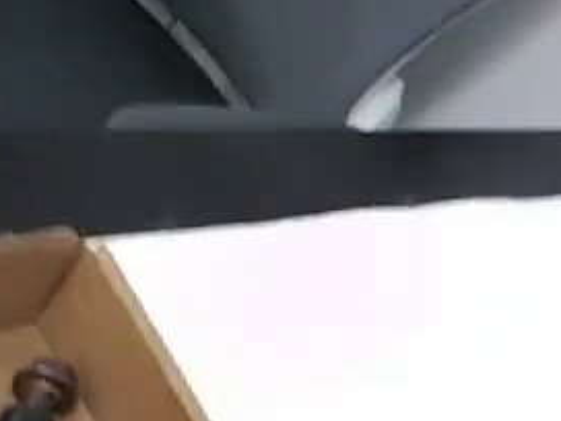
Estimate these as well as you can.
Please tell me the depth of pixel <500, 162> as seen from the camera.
About 56.8 centimeters
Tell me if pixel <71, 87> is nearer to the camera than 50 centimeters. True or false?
False
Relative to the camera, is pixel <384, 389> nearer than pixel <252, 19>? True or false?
True
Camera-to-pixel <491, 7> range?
About 92.2 centimeters
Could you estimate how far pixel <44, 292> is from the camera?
About 32.5 centimeters
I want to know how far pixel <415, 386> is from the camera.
About 40.2 centimeters
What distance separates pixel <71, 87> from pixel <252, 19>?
About 18.0 centimeters
